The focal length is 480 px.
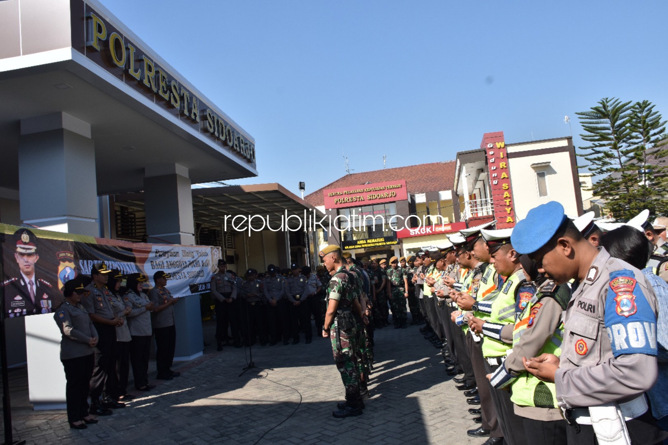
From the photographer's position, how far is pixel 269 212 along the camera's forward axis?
1850cm

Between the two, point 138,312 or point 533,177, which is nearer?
point 138,312

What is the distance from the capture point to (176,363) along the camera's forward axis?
9578 mm

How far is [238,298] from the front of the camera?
1183cm

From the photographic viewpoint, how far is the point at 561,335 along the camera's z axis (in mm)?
2379

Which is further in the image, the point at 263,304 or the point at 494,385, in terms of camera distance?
the point at 263,304

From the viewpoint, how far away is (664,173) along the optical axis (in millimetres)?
21234

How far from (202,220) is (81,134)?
11.9 meters

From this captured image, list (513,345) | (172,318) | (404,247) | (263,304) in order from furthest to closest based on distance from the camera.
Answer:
(404,247) → (263,304) → (172,318) → (513,345)

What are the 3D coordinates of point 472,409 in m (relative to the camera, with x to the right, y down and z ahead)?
(1.54, 2.07, 5.34)

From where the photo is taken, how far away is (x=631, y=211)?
859 inches

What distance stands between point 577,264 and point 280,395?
5599 mm

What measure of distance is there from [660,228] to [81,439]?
6504 mm

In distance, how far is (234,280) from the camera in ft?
38.8

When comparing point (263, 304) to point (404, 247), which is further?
point (404, 247)

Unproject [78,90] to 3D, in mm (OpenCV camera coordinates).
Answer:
(-3350, -1732, 6324)

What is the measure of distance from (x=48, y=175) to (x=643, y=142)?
2298cm

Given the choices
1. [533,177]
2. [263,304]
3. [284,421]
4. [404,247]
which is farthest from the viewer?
[404,247]

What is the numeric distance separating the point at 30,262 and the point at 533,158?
26536 millimetres

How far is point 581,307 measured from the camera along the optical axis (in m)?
1.90

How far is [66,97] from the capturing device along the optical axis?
6.52 meters

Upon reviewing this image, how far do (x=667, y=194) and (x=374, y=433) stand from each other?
2229 centimetres

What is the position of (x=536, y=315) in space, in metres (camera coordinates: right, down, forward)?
(1.00, 0.46, 2.38)
